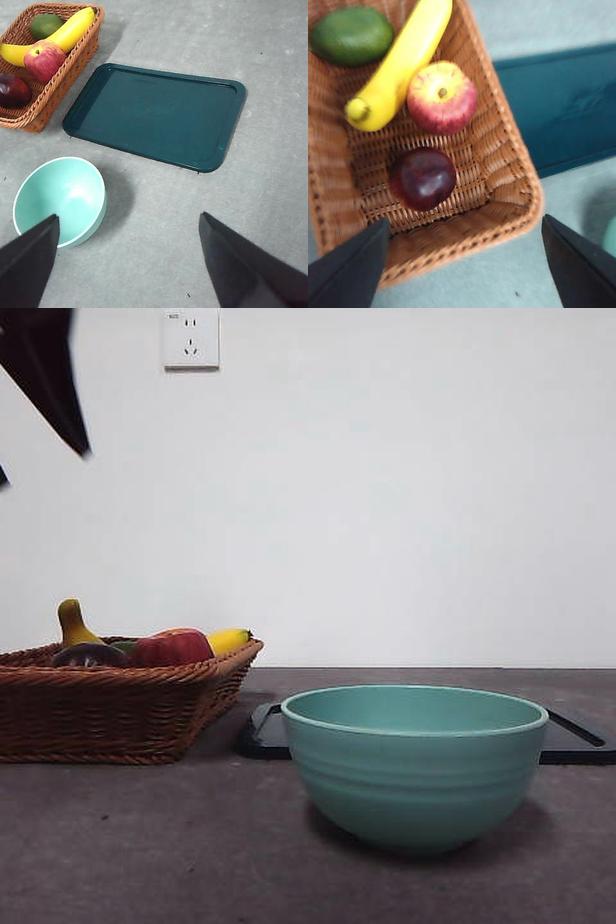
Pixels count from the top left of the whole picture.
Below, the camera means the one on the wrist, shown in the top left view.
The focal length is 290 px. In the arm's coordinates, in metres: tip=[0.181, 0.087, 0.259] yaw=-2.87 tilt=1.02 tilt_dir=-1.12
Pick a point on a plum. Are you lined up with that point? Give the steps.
Plum: at (9, 89)
Going straight down, the gripper lands at: (191, 306)
Gap right in the image ≈ -0.253 m
Gap up in the image ≈ 0.321 m
Image right, in the arm's axes = (cos(yaw), sin(yaw)) = (cos(-2.87), sin(-2.87)) = (-0.963, -0.268)
Image up, in the arm's axes = (-sin(yaw), cos(yaw)) = (0.268, -0.963)
Move = gap right × image right + gap up × image up = -0.253 × (-0.963, -0.268) + 0.321 × (0.268, -0.963) = (0.330, -0.241) m
New position = tip + move = (0.181, 0.087) + (0.330, -0.241) = (0.511, -0.154) m
Distance to move = √(0.330² + (-0.241)²) = 0.409 m
Lined up (within 0.02 m)? 0.409 ≥ 0.02, so no
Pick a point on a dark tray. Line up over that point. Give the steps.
Dark tray: at (155, 116)
Going straight down, the gripper lands at: (191, 306)
Gap right in the image ≈ -0.021 m
Gap up in the image ≈ 0.263 m
Image right, in the arm's axes = (cos(yaw), sin(yaw)) = (cos(-2.87), sin(-2.87)) = (-0.963, -0.268)
Image up, in the arm's axes = (-sin(yaw), cos(yaw)) = (0.268, -0.963)
Move = gap right × image right + gap up × image up = -0.021 × (-0.963, -0.268) + 0.263 × (0.268, -0.963) = (0.091, -0.248) m
New position = tip + move = (0.181, 0.087) + (0.091, -0.248) = (0.272, -0.161) m
Distance to move = √(0.091² + (-0.248)²) = 0.264 m
Already lined up (within 0.02 m)? 0.264 ≥ 0.02, so no
